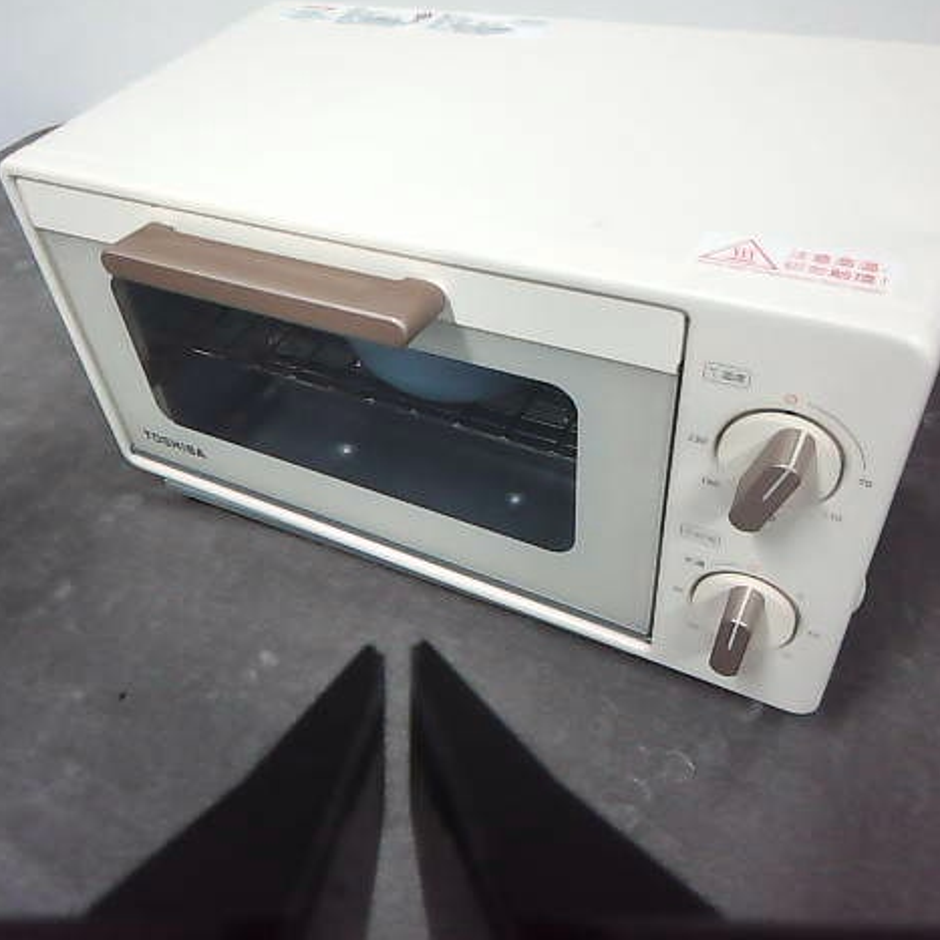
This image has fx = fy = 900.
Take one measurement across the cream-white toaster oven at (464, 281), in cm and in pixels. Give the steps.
Actual size: about 27.0 cm
Opposite edges: (374, 555), (551, 18)
Size in the image = sqrt((551 - 374)^2 + (555 - 18)^2) = 565 px
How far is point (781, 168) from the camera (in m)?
0.306
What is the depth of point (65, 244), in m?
0.402
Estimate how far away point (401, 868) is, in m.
0.351
